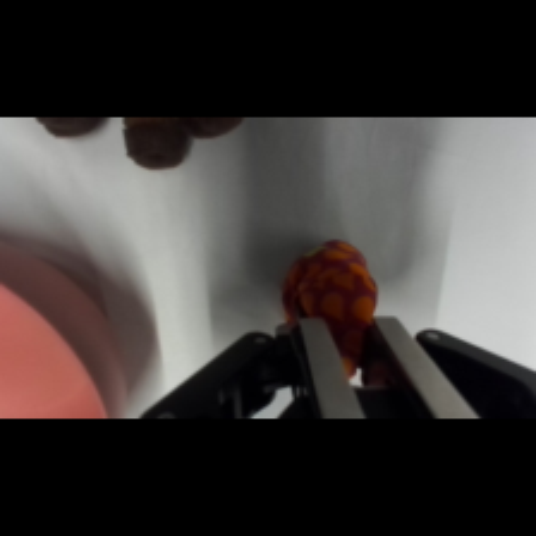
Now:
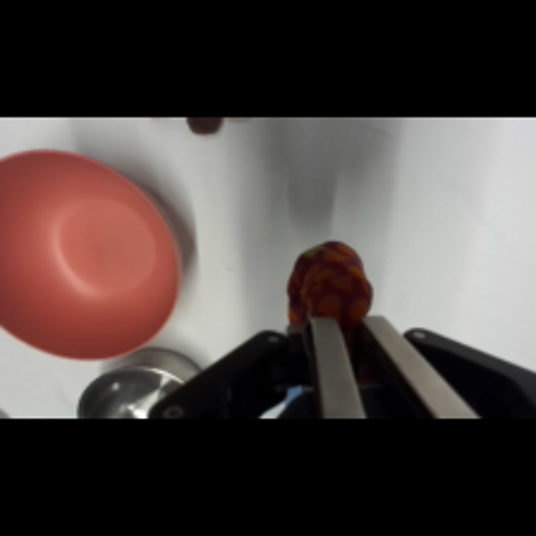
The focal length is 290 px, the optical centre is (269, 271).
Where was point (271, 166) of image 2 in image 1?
[281, 216]
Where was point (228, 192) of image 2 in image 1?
[208, 261]
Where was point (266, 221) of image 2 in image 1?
[274, 304]
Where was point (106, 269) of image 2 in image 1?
[9, 385]
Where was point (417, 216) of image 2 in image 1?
[523, 290]
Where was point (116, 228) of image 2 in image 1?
[18, 323]
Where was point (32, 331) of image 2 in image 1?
out of view
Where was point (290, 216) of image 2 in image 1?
hidden
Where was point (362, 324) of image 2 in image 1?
on the gripper
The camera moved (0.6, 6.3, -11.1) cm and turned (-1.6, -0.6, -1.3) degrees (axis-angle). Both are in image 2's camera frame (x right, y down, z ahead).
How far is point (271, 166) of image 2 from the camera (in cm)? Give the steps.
In image 1: (281, 216)
Lens distortion: small
Without the rotation = (281, 216) rotated by (1.6, 0.6, 1.3) degrees = (285, 208)
Shift in y = 208 - 166 = 42 px
Pixels from centre = 208 - 271 = -63 px
Depth = (focal length * move down - pixels from centre * move ahead) / shift = (290 * 6.3 - (-63) * (-11.1)) / 42 = (1827 - 699.3) / 42 = 1127.7 / 42 = 26.9 cm
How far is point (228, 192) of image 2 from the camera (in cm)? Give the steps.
In image 1: (208, 261)
Lens distortion: small
Without the rotation = (208, 261) rotated by (1.6, 0.6, 1.3) degrees = (211, 252)
Shift in y = 252 - 192 = 60 px
Pixels from centre = 252 - 271 = -19 px
Depth = (focal length * move down - pixels from centre * move ahead) / shift = (290 * 6.3 - (-19) * (-11.1)) / 60 = (1827 - 210.9) / 60 = 1616.1 / 60 = 26.9 cm
